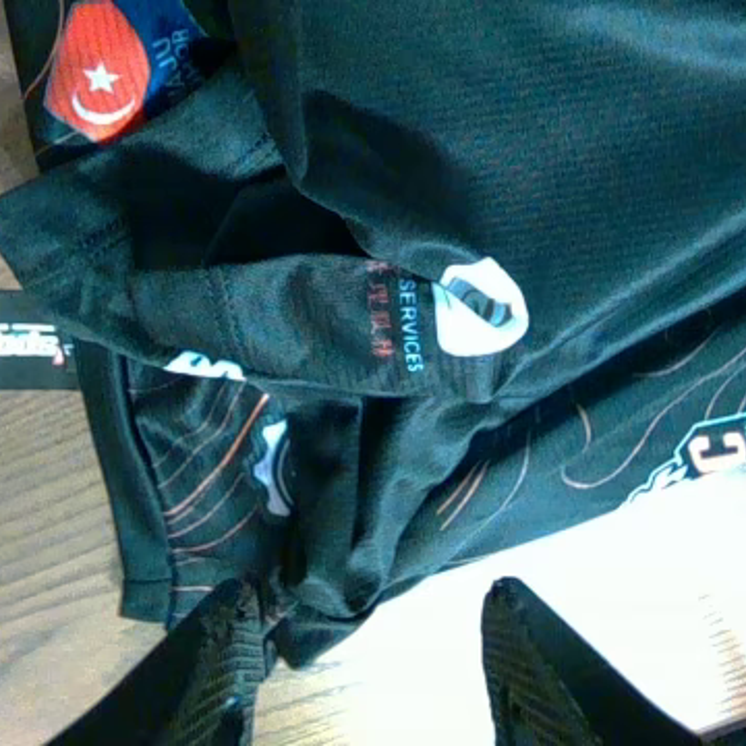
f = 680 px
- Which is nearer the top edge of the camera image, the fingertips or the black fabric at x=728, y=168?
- The black fabric at x=728, y=168 is nearer the top of the camera image than the fingertips.
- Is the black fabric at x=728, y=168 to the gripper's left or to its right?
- That's right.
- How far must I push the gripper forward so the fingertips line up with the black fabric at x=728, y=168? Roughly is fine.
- About 0.09m along the axis.
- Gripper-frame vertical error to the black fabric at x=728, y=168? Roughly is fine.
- Go 0.05m up.
